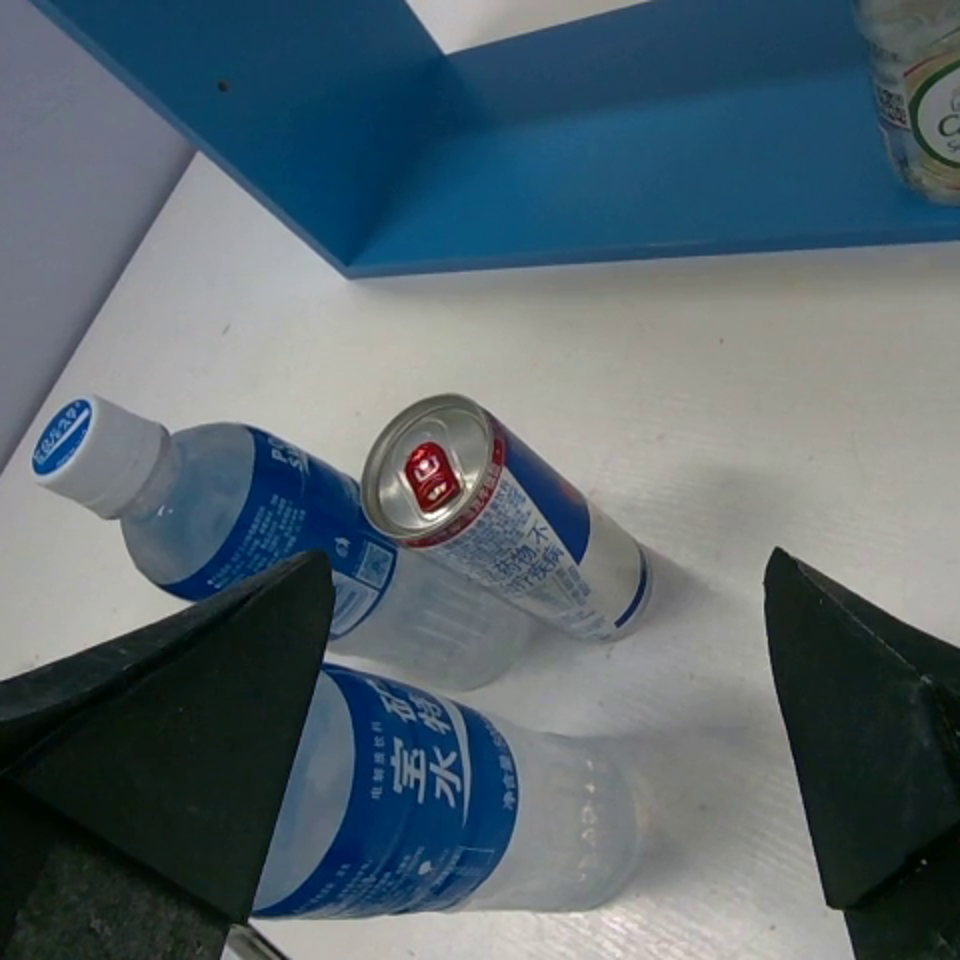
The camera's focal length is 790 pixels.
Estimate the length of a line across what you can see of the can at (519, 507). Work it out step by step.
Physical span ≈ 4.7 cm
Edges: (479, 583), (544, 462)
Apparent span = sqrt((544 - 479)^2 + (583 - 462)^2) = 137 px
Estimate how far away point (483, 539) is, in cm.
25.0
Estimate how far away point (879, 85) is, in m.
0.304
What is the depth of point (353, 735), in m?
0.184
